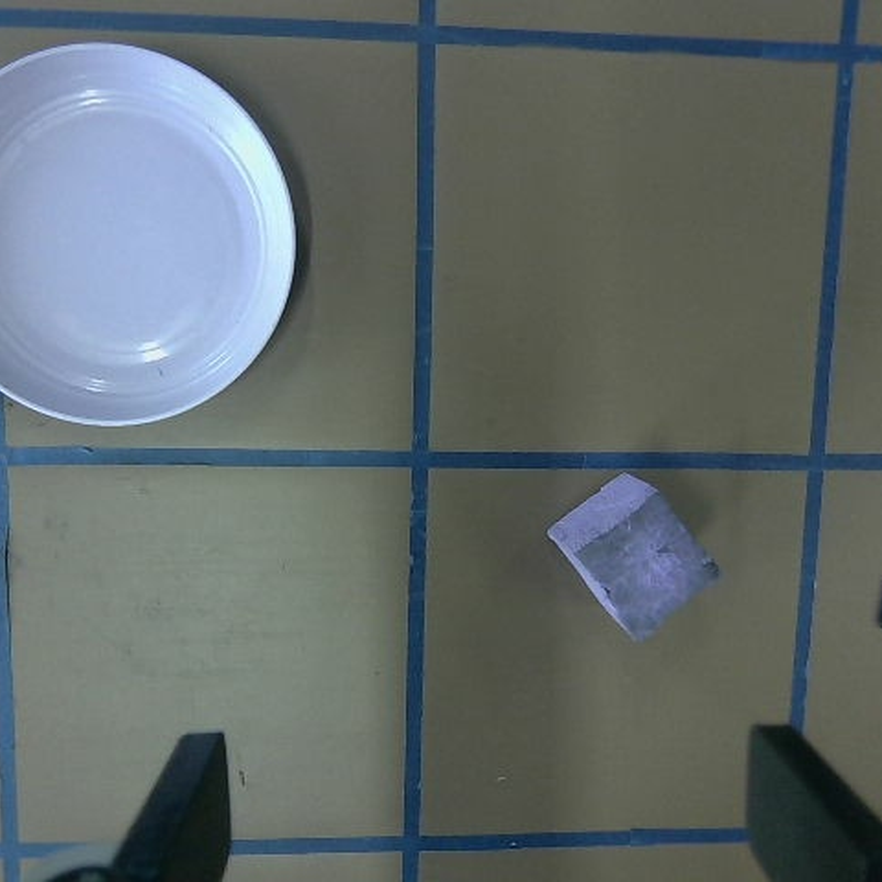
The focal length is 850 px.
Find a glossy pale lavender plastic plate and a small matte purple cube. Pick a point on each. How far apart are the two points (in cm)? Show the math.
Glossy pale lavender plastic plate: at (105, 230), depth ≈ 46.9 cm
Small matte purple cube: at (636, 555), depth ≈ 45.1 cm
Offset in the image plane ≈ 33.9 cm
Depth offset = 46.9 - 45.1 = 1.8 cm
Straight-line distance = sqrt(offset in the image plane^2 + depth offset^2) = sqrt(33.9^2 + 1.8^2) = 33.9 cm
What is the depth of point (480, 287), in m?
0.489
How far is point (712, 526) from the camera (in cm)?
51.3
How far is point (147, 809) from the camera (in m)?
0.119
